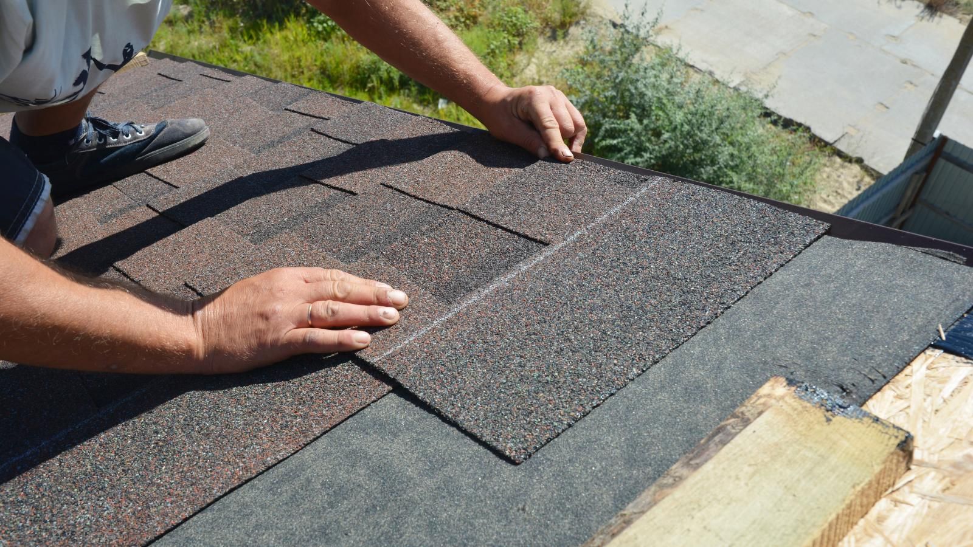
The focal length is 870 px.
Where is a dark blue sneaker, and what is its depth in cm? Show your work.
Position in the image: (119, 151)
Opposite edges: (37, 168), (208, 129)
Apparent span = √((208 - 37)² + (168 - 129)²) = 175 px
Actual span ≈ 25.0 cm
Distance from the camera = focal length · actual span / apparent span = 870 · 25.0 / 175 = 124.3 cm
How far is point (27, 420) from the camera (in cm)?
81.2
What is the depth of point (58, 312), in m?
0.76
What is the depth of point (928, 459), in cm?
67.1
